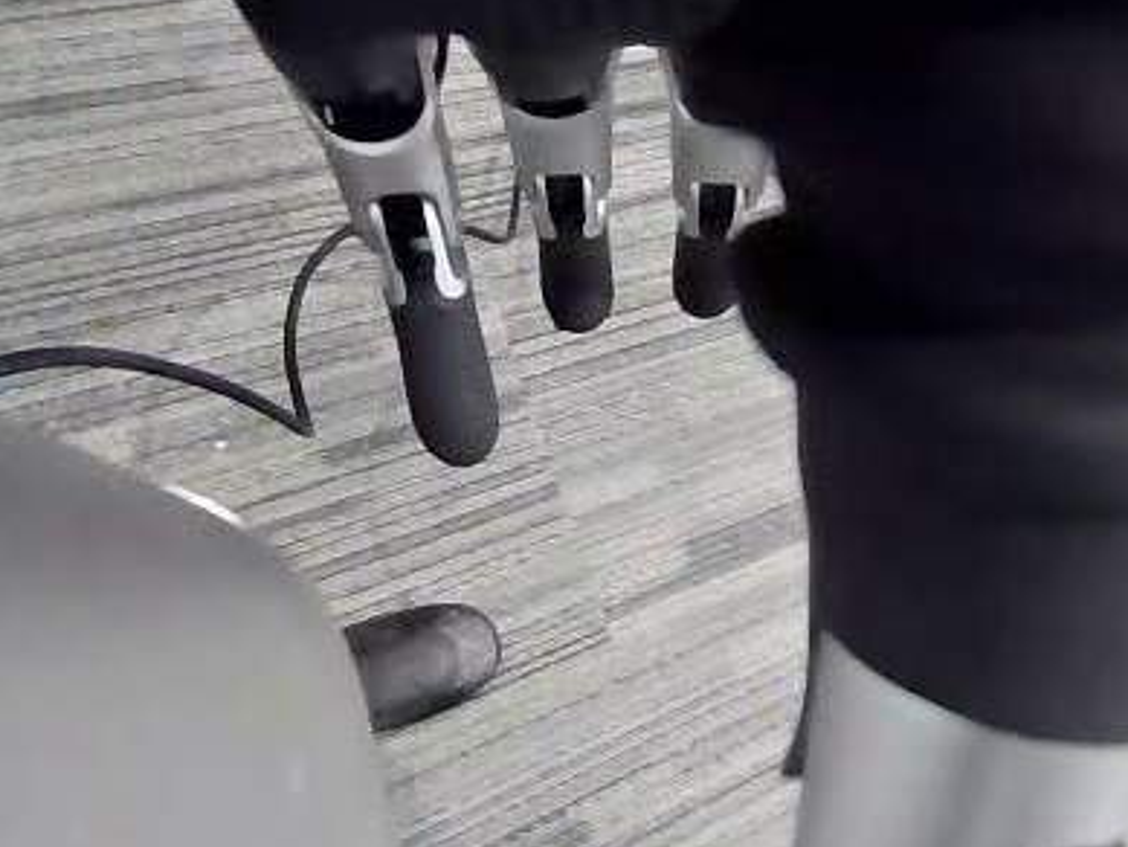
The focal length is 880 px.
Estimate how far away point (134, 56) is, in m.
0.555
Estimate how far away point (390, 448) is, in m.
0.588
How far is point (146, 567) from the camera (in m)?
0.154
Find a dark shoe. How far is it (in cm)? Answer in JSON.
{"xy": [424, 657], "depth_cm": 56.8}
